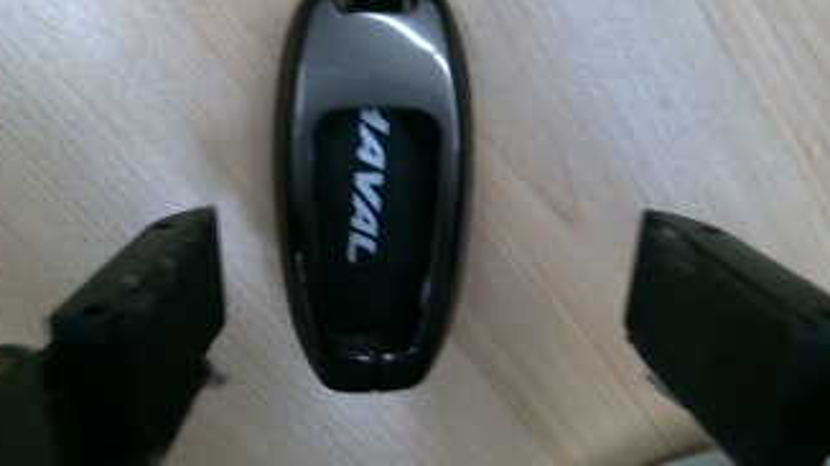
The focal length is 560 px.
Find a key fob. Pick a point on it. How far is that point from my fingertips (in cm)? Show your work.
Where the fingertips would meet: at (422, 253), depth ≈ 11.2 cm
Key fob: at (372, 87), depth ≈ 10.8 cm
Ahead = object depth - fingertip depth = 10.8 - 11.2 = -0.4 cm
Right of the fingertips ≈ -1.0 cm
Down from the fingertips ≈ -3.2 cm
Straight-line distance = √(ahead² + right² + down²) = √((-0.4)² + (-1.0)² + (-3.2)²) = 3.4 cm
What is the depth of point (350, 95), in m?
0.108
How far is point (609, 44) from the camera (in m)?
0.124
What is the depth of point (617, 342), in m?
0.145
